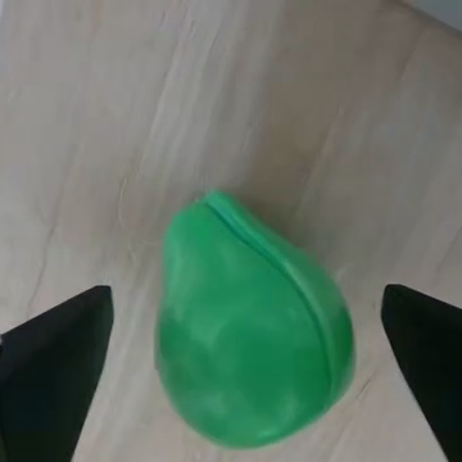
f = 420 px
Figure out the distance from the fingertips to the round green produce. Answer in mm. 21
